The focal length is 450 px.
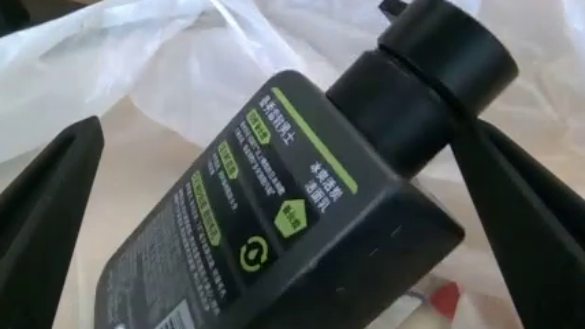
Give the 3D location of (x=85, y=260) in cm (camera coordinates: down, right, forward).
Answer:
(3.9, -8.5, 17.5)

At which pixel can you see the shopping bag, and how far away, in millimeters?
(17, 93), 150 millimeters

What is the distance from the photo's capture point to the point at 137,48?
173 millimetres

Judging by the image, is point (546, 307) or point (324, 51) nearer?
point (546, 307)

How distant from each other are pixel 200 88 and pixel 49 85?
5.8cm

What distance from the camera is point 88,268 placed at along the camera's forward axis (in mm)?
173

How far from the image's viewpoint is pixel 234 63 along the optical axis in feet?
0.587

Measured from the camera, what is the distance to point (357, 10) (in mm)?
174

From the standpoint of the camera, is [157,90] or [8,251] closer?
[8,251]

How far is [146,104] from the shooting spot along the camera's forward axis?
0.180m

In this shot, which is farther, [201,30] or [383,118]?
[201,30]

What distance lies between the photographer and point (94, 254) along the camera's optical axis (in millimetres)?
177

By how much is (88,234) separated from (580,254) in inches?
6.66

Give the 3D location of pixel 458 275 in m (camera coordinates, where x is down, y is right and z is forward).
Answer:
(0.038, 0.056, 0.159)

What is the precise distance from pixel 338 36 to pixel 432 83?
92 mm

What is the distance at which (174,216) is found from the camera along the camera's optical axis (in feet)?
0.374

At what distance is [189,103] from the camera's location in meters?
0.182

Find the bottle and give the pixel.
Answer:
(276, 243)

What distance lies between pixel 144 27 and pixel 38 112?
53 millimetres
